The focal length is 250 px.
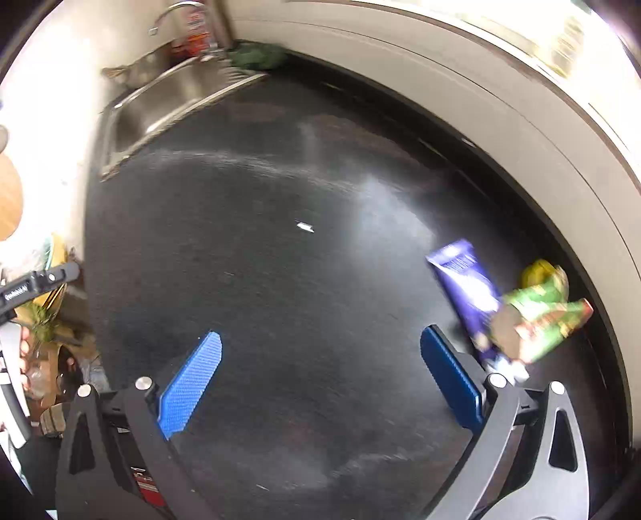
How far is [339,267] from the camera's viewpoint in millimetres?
234

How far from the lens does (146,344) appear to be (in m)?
0.211

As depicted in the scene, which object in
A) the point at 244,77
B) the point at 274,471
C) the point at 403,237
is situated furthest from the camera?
the point at 244,77

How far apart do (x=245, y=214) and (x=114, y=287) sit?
0.684ft

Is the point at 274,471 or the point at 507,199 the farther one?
the point at 507,199

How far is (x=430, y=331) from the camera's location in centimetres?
10.1

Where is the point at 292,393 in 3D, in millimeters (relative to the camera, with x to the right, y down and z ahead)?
(-24, 107, 190)

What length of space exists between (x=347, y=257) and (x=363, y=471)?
0.202m

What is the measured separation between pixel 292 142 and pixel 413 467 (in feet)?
1.332

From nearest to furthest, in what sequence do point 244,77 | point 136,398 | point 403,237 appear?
1. point 136,398
2. point 403,237
3. point 244,77

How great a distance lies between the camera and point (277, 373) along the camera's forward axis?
7.79 inches

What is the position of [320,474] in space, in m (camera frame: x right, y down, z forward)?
(-0.001, 0.179, 0.158)

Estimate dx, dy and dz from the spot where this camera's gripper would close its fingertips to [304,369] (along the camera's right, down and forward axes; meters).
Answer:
(-0.015, 0.051, 0.069)

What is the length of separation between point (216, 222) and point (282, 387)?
0.193 m

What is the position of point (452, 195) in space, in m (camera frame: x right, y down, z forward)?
(0.160, -0.087, 0.263)

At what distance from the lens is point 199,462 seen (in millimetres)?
161

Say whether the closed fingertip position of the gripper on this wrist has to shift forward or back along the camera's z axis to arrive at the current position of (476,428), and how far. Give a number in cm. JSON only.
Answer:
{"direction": "back", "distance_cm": 7.6}

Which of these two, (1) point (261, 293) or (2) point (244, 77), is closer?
(1) point (261, 293)

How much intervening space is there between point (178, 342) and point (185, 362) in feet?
0.548

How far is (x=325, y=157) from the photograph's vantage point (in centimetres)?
29.6

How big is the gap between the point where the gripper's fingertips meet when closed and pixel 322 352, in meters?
0.083

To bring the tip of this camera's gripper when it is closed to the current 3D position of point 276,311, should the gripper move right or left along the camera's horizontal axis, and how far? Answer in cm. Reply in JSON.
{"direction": "left", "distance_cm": 4.1}

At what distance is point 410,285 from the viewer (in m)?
0.222

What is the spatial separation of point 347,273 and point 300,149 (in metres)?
0.189

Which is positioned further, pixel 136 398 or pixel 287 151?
pixel 287 151

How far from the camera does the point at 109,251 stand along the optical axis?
0.267 metres

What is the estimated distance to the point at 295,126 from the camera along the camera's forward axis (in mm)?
330
